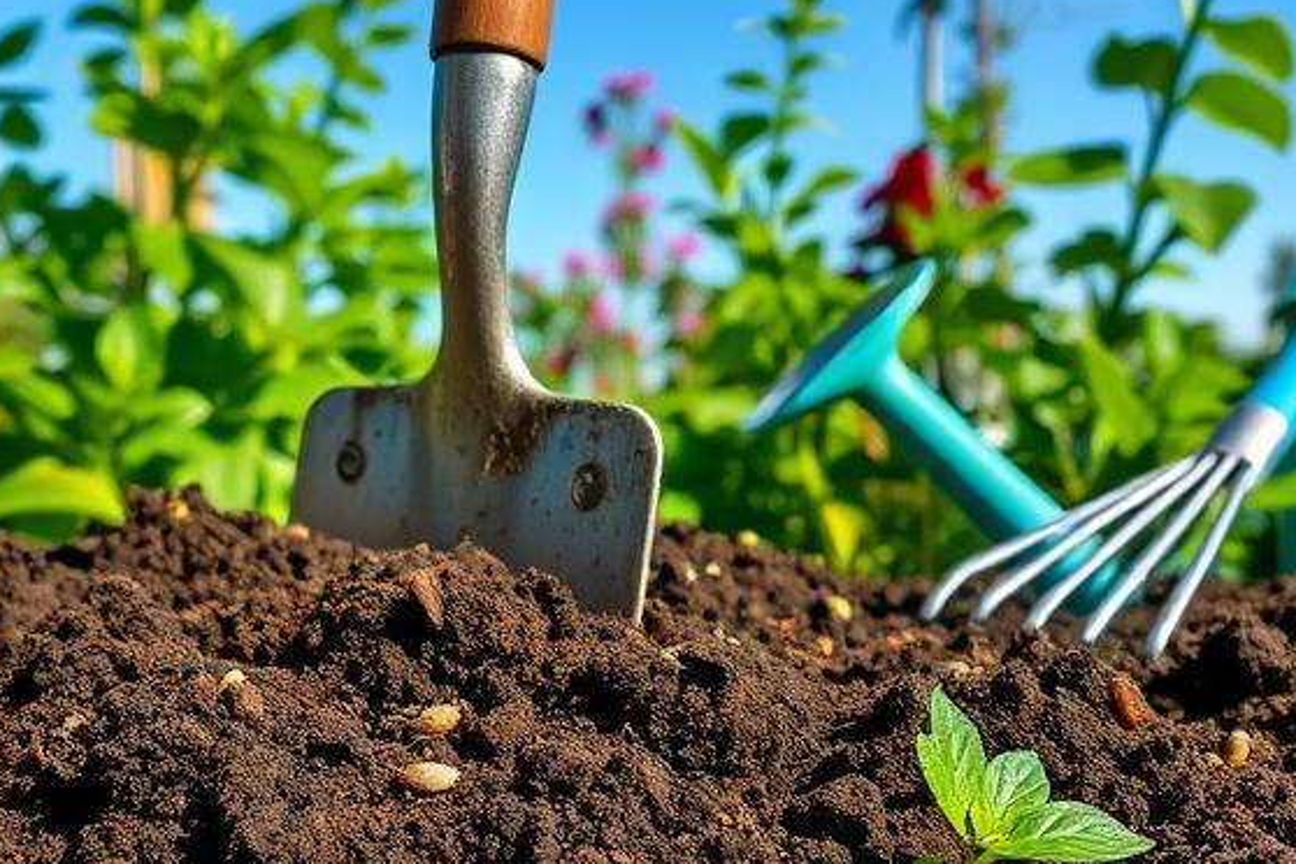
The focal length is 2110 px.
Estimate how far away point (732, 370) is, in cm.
95.6
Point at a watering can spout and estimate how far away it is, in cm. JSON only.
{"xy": [909, 407], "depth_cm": 70.6}
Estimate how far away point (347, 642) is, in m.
0.544
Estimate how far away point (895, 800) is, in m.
0.498
